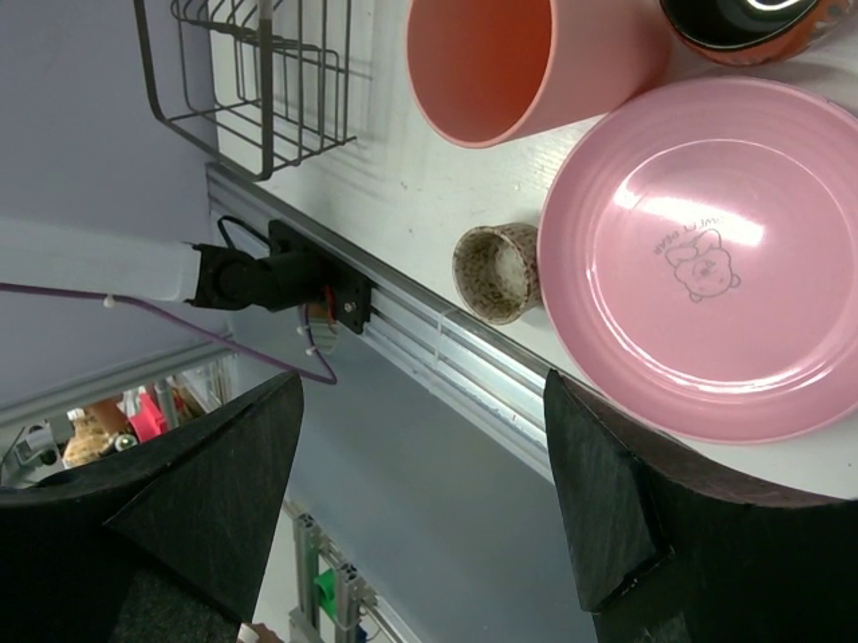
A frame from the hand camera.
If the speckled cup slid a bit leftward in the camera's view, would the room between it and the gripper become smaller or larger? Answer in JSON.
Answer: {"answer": "smaller"}
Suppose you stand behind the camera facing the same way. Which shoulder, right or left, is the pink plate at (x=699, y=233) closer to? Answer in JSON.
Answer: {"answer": "right"}
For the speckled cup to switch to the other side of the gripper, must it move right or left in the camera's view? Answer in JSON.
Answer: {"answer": "left"}
